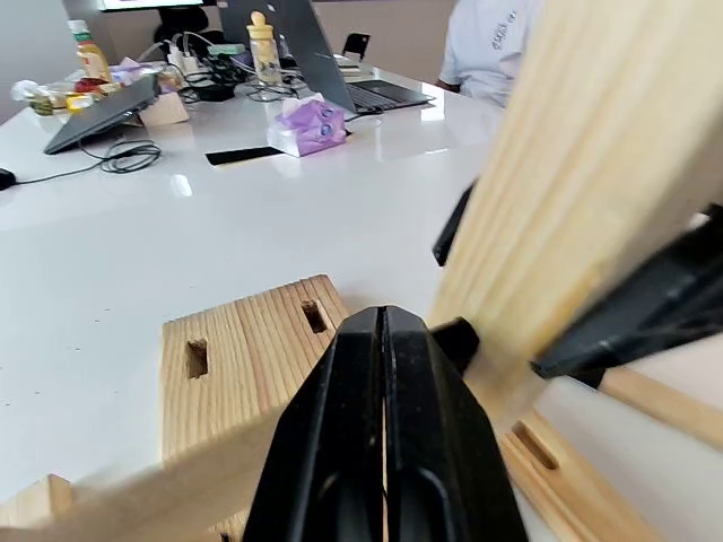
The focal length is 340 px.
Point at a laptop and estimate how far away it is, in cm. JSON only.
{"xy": [79, 129], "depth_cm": 68.4}
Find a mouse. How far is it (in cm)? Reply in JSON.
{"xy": [8, 180], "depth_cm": 53.5}
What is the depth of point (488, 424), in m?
0.062
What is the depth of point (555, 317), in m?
0.083
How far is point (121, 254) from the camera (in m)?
0.381
